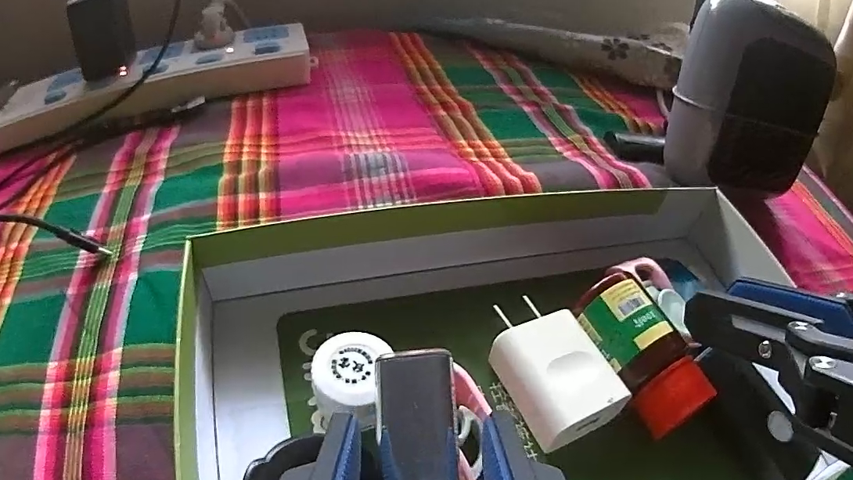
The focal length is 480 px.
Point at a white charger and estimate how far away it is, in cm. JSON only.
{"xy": [545, 362], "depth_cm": 14.9}
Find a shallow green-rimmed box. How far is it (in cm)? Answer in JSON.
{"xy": [254, 276], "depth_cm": 17.2}
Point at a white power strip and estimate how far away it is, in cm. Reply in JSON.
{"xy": [263, 57], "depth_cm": 28.5}
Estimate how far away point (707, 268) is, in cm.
21.5
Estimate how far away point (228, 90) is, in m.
0.289
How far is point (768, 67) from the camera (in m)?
0.189
